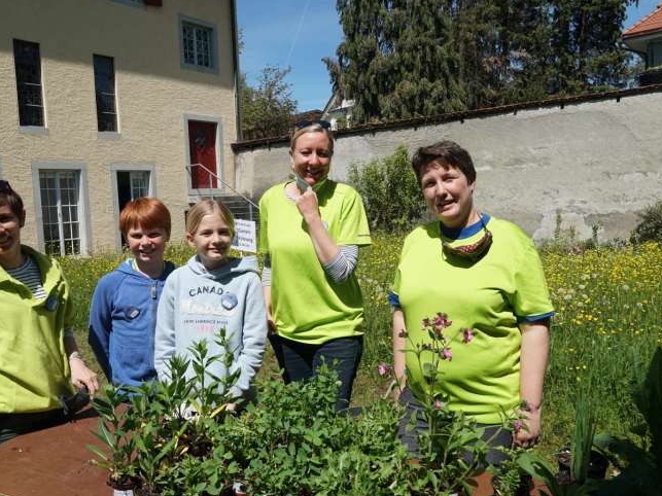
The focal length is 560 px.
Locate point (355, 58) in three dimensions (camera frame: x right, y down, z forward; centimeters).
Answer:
(117, -902, 2675)

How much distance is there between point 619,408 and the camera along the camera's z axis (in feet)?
11.9

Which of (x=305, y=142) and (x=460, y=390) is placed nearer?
(x=460, y=390)

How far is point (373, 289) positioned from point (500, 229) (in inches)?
174

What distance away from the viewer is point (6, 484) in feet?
5.68

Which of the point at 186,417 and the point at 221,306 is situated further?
the point at 221,306

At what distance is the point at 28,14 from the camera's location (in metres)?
12.7

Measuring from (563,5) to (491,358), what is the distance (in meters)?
31.3

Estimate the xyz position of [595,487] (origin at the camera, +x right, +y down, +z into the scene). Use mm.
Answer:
(515, 466, 1107)

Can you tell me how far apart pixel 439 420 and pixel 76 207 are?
14.3 meters

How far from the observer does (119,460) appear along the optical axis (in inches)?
60.0

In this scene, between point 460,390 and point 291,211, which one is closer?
point 460,390

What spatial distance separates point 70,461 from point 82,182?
43.7ft

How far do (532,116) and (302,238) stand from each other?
444 inches

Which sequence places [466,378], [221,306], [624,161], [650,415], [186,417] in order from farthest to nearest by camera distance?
[624,161]
[221,306]
[466,378]
[186,417]
[650,415]

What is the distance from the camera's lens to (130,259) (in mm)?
2730

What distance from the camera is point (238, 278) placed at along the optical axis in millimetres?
2311

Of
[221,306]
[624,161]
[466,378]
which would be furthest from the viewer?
[624,161]

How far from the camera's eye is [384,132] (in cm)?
1447

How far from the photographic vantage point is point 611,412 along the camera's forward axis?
11.8 feet

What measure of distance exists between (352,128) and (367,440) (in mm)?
13967

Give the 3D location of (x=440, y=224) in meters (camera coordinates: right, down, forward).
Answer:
(0.41, -0.09, 2.13)

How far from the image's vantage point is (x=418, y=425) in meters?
1.86
